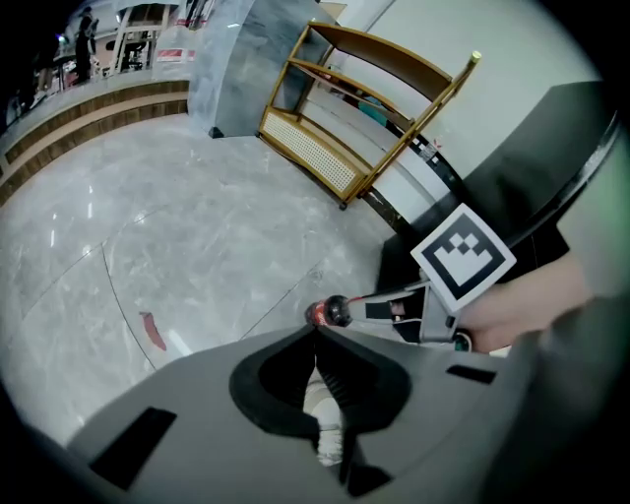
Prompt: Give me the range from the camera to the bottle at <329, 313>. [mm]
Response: Approx. 220 millimetres

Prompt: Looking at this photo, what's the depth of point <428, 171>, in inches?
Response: Approx. 23.8 inches

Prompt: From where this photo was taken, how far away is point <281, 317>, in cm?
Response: Approx. 32.7 centimetres

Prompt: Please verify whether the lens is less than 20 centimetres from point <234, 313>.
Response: No

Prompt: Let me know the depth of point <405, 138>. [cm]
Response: Approx. 41.4 centimetres

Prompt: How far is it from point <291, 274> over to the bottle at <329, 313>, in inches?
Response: Approx. 7.9 inches

